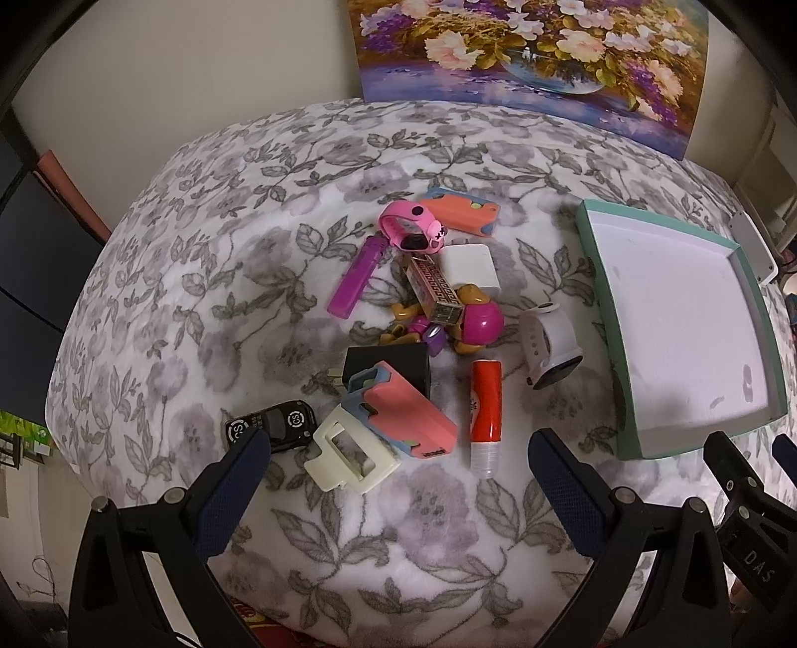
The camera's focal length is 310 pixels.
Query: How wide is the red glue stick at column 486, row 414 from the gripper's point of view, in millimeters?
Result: Roughly 19 mm.
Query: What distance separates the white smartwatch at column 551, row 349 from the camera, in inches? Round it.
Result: I'd say 6 in.
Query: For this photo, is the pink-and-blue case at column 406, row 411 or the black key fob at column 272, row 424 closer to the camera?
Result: Pretty sure it's the pink-and-blue case.
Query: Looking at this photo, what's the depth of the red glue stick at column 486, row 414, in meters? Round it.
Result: I'd estimate 0.18 m.
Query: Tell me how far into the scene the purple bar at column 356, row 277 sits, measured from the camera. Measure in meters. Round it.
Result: That's 0.24 m.
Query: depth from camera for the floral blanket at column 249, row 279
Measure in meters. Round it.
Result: The camera is 0.27 m from the floral blanket at column 249, row 279.
